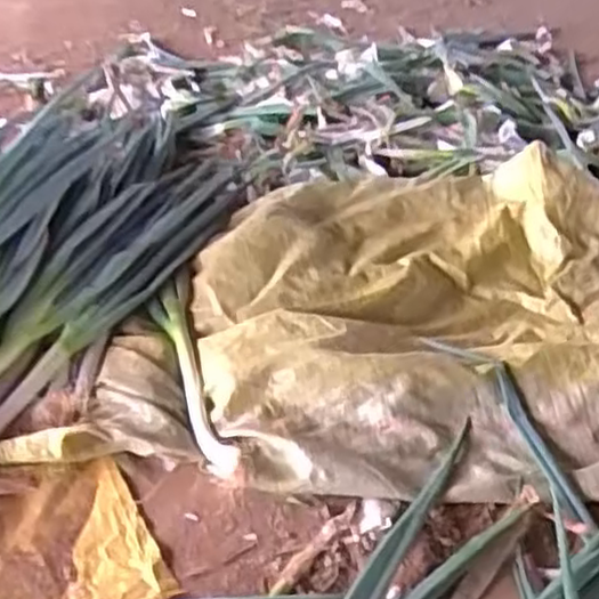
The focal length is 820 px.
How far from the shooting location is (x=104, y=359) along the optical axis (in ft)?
3.867

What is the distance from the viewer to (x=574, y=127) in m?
1.776

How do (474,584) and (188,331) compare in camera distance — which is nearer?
(474,584)

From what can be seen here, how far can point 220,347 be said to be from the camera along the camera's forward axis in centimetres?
117.0

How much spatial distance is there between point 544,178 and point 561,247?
5.77 inches

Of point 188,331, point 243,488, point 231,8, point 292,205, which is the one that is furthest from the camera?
point 231,8

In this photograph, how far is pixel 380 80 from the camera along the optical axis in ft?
6.131

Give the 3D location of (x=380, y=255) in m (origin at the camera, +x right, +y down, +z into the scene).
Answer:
(0.140, -0.075, 1.407)

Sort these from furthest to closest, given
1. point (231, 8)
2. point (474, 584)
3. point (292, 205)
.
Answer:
point (231, 8) → point (292, 205) → point (474, 584)

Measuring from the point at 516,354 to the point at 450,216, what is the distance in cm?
41.5

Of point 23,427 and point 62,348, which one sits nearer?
point 23,427

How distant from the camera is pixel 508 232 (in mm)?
1445

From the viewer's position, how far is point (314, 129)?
5.559 feet

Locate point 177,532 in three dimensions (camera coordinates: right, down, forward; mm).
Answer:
(-144, 277, 966)

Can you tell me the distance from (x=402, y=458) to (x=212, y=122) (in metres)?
1.043

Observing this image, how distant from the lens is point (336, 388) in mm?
1094

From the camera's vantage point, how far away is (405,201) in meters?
1.508

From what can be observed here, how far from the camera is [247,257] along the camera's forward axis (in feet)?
4.439

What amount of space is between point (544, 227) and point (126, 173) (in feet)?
2.437

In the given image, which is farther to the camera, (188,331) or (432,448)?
(188,331)

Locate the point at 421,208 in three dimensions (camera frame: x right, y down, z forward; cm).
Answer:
(22.4, -16.5, 150.4)

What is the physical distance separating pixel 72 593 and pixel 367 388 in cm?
44.4

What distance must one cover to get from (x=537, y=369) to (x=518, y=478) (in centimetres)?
17.4
